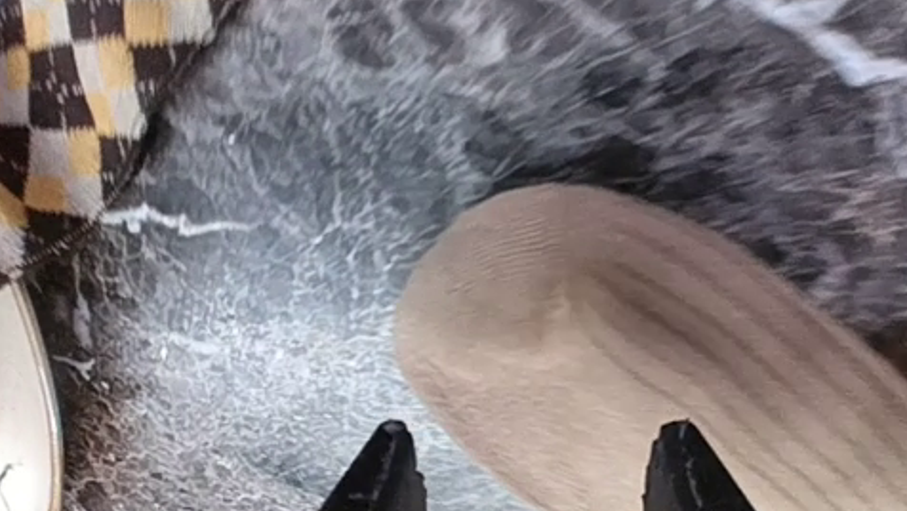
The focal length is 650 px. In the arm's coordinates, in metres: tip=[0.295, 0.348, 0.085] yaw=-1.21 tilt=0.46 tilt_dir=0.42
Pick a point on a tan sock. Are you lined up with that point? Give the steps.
Tan sock: at (572, 321)
Where the gripper would land: (548, 335)
Error right in the image ≈ 0.006 m
Error up in the image ≈ 0.004 m
Image right, in the arm's axes = (cos(yaw), sin(yaw)) = (cos(-1.21), sin(-1.21)) = (0.353, -0.936)
Image up, in the arm's axes = (-sin(yaw), cos(yaw)) = (0.936, 0.353)
Move = error right * image right + error up * image up = 0.006 * (0.353, -0.936) + 0.004 * (0.936, 0.353) = (0.006, -0.004) m
Goal = tip + move = (0.295, 0.348) + (0.006, -0.004) = (0.301, 0.344) m
Distance to move = sqrt(0.006^2 + (-0.004)^2) = 0.007 m
Lined up (within 0.02 m)? 0.007 < 0.02, so yes
